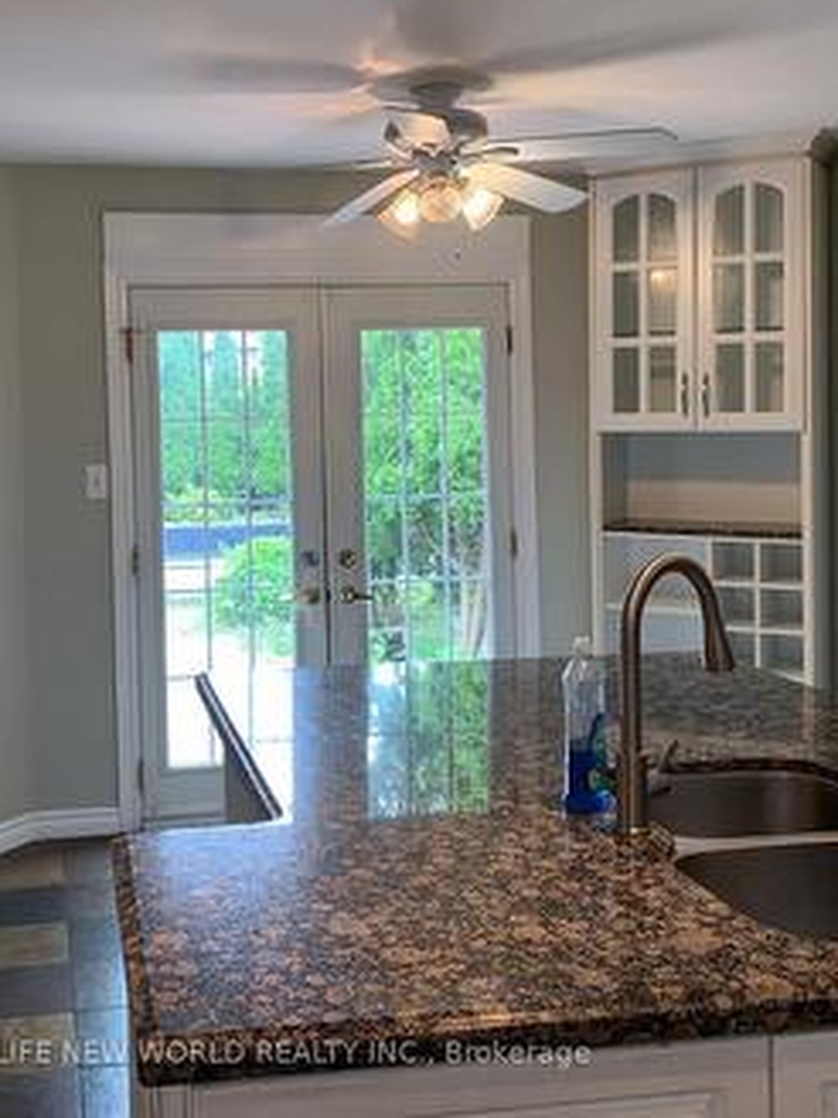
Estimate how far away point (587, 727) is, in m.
1.945
